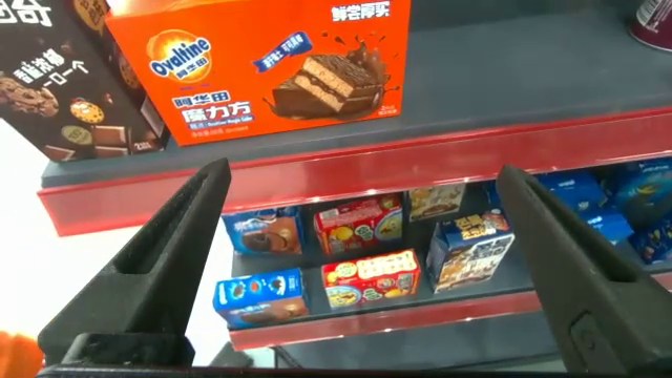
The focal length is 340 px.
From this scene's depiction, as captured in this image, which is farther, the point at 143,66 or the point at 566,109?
the point at 566,109

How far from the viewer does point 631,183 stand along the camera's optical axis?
587 millimetres

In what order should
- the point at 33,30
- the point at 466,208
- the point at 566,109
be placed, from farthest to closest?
the point at 466,208 → the point at 566,109 → the point at 33,30

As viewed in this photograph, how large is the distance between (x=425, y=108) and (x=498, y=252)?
331 mm

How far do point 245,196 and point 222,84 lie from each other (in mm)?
84

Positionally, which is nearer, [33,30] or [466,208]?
[33,30]

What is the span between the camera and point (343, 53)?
0.220 m

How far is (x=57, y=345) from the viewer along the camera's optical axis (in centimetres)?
6.4

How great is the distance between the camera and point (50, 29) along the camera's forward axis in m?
0.187

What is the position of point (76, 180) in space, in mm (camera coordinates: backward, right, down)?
(-257, -198, -9)

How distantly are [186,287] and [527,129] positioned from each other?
25.5cm

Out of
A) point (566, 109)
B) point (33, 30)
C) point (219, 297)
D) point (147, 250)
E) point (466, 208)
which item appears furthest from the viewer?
point (466, 208)

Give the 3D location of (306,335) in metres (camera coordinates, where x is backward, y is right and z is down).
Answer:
(-0.598, -0.054, 0.250)

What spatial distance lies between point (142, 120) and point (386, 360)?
877 mm

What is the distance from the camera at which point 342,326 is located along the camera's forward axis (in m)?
0.592

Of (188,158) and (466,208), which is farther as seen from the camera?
(466,208)

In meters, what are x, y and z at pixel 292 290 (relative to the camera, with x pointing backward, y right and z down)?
(-0.533, -0.069, 0.152)

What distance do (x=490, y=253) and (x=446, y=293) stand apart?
4.61 inches

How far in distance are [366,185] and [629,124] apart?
201mm

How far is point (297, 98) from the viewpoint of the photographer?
24.3 centimetres

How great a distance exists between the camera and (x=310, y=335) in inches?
23.53

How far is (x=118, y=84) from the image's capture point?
0.718ft

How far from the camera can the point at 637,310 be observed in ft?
0.232
